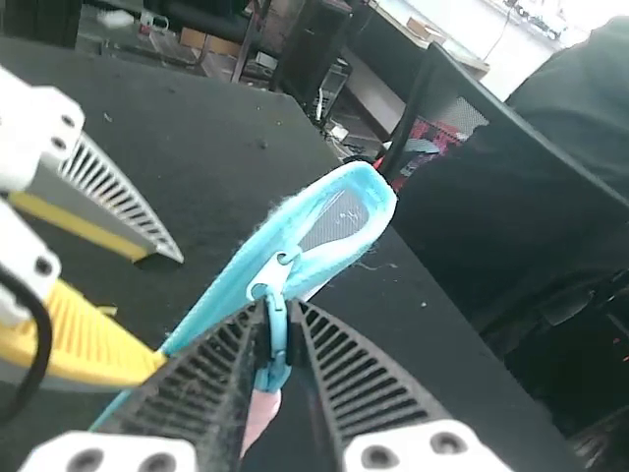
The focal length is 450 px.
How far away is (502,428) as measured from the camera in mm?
421

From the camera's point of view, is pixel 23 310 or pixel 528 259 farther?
pixel 528 259

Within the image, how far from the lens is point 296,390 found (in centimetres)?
35.4

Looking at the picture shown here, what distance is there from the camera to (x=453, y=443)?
7.6 centimetres

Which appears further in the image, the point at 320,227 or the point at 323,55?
the point at 323,55

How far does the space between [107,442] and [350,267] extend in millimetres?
428

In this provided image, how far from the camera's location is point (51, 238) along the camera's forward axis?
35.7 centimetres

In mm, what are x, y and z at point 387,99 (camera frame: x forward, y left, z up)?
(2493, -444, 743)

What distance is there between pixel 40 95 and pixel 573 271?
0.77 meters

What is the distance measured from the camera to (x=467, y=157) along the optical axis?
0.77 m

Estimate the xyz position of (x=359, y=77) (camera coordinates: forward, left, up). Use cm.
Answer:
(259.0, -29.6, 90.3)

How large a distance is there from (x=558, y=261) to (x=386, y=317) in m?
0.42

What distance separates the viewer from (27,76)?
1.594 feet

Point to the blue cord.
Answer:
(276, 340)

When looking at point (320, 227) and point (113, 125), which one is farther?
point (113, 125)

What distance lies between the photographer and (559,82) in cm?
76.1

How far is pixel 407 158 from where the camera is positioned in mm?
877

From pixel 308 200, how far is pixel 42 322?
0.298ft
